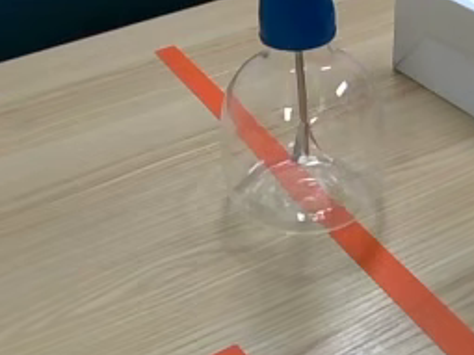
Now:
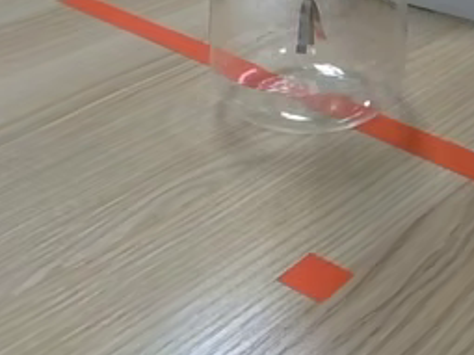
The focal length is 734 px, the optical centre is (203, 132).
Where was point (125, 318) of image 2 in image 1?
out of view
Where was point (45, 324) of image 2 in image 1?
out of view
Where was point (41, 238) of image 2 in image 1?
[60, 289]
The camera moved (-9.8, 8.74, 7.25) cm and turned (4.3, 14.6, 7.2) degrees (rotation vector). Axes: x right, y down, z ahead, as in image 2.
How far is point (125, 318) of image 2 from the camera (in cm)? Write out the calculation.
Match in image 1: out of view, so can't triangulate
Depth ~ 24.7 cm
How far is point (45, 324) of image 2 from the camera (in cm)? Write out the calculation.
Match in image 1: out of view, so can't triangulate
Depth ~ 24.7 cm
